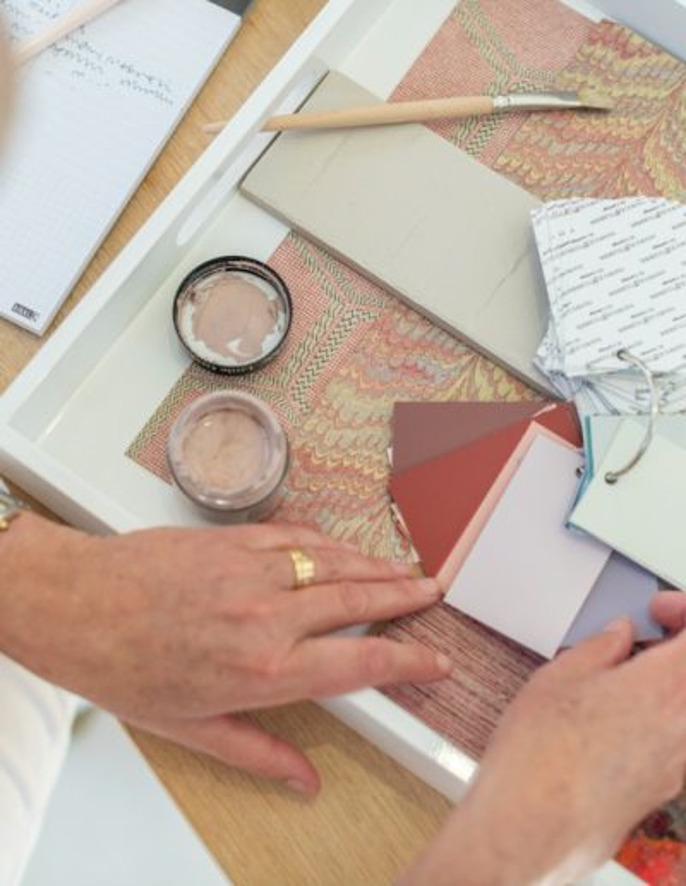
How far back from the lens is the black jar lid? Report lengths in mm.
770
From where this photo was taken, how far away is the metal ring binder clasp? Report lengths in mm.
726
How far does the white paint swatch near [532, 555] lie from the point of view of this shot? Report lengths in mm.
727
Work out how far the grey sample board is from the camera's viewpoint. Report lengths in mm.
783
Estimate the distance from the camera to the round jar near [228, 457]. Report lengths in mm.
738
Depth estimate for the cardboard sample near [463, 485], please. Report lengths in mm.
736
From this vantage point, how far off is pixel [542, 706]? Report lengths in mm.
661
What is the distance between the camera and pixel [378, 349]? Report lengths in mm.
771
